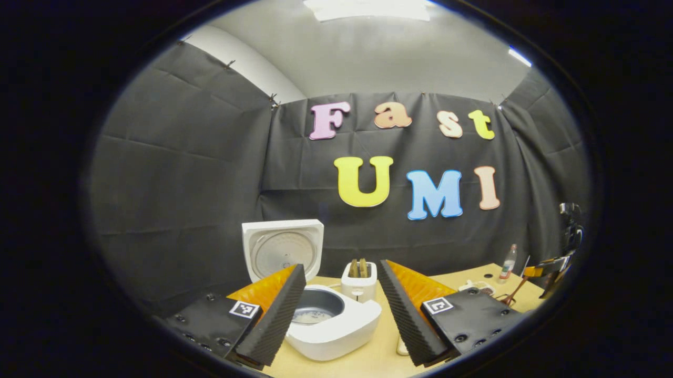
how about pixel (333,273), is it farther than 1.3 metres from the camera Nope
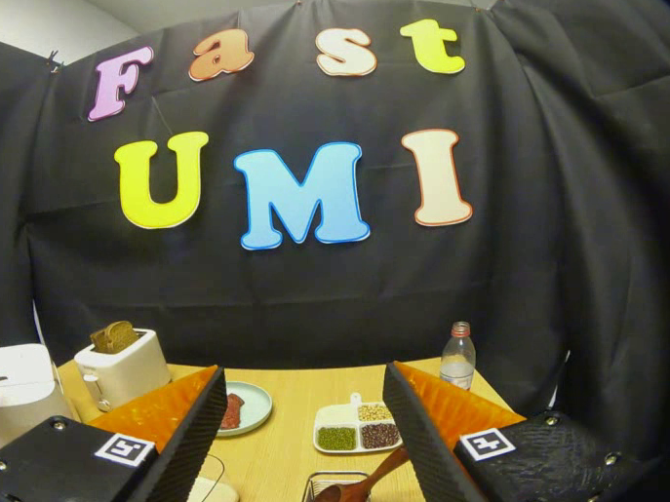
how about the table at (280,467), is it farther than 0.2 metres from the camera Yep
